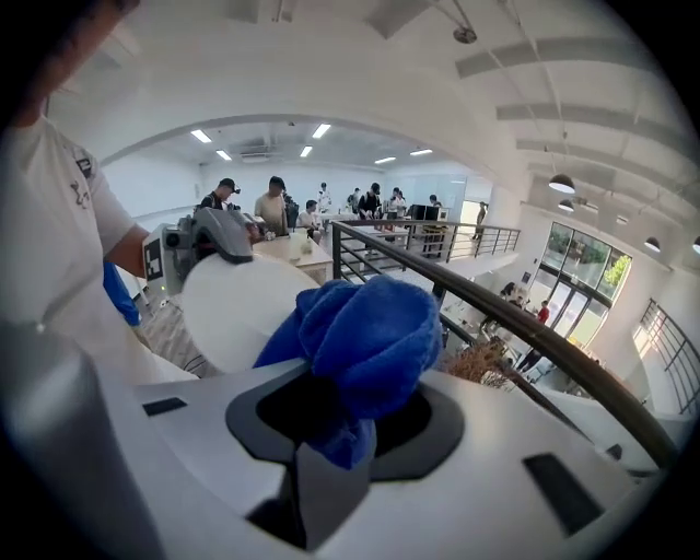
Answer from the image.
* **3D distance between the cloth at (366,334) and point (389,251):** 1.00m
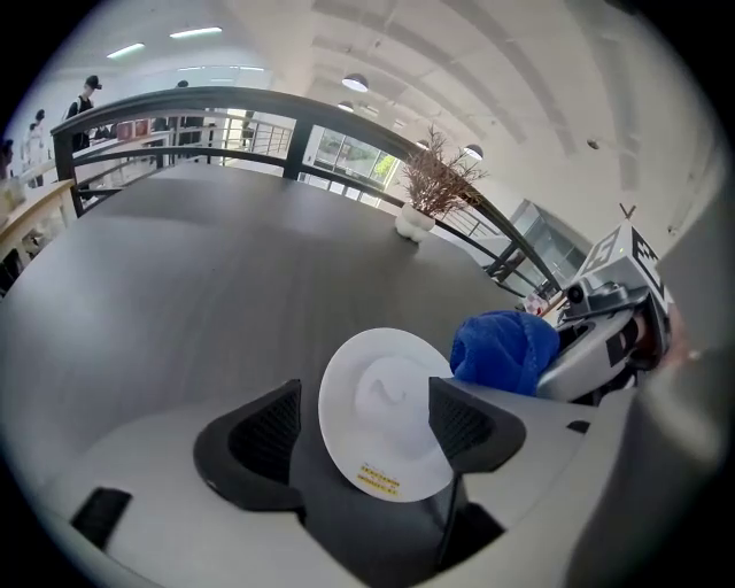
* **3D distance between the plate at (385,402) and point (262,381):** 0.11m
